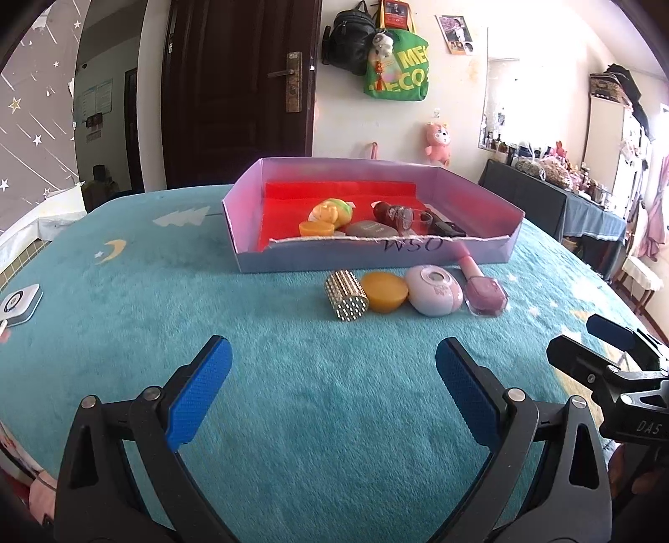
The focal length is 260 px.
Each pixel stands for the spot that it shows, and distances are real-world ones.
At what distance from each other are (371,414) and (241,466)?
0.07 metres

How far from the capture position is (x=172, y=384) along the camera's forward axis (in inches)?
2.68

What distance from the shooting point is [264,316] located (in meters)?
0.18

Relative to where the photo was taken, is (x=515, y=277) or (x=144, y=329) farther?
(x=515, y=277)

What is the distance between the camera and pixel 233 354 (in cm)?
14.8

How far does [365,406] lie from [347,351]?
0.136ft

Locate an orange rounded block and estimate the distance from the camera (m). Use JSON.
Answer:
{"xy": [384, 291], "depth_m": 0.187}

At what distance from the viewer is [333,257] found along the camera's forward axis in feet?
0.72

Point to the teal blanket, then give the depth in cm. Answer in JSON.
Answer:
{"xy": [209, 301], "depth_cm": 18.8}

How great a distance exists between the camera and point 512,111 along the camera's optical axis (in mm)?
1156

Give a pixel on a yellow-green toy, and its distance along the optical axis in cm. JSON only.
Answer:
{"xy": [330, 212], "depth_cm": 28.4}

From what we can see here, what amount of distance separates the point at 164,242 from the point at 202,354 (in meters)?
0.24

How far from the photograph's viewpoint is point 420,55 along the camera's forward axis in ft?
2.83

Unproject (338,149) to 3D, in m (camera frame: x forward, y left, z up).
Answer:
(1.257, -0.030, 0.619)

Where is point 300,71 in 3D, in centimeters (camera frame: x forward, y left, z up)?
(76.9, 12.1, 74.6)

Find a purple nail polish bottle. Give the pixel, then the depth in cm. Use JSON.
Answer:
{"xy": [485, 289], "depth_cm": 19.1}

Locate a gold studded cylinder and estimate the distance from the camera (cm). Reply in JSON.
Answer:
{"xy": [346, 295], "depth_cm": 17.2}

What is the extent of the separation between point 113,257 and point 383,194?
41.3 centimetres

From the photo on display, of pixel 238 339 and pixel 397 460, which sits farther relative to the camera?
pixel 238 339

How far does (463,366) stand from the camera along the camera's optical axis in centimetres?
8.1

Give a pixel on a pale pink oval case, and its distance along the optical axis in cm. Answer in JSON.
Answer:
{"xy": [433, 290], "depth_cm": 18.0}

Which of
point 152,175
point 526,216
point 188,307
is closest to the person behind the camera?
point 188,307

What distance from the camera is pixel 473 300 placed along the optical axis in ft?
0.63
